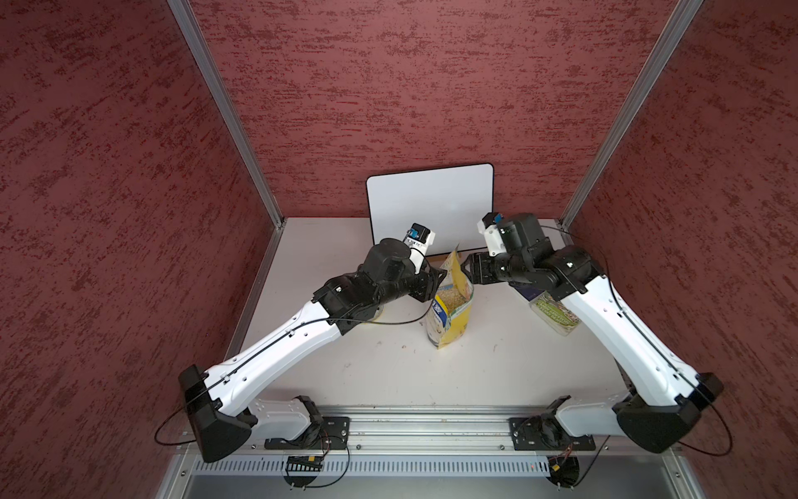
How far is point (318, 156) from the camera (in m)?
1.045
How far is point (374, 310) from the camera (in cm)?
50.6
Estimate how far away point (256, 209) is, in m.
1.105
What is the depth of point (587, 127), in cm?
96.9
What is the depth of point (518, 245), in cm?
52.3
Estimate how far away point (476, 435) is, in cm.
76.7
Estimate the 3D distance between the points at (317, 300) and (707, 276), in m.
0.843
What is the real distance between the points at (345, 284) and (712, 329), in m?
0.804
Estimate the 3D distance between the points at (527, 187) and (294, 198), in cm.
91.3
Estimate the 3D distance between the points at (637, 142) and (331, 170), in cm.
98.2
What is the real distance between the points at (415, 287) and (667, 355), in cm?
39.3
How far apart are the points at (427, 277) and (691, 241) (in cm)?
65.8
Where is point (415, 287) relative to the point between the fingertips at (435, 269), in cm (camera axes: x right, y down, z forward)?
-4.9, 2.9, -9.1
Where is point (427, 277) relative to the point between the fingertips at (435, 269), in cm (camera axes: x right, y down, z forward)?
-2.6, 0.8, -10.7
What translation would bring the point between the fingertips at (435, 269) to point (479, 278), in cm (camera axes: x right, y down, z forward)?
8.1, 1.2, -7.4
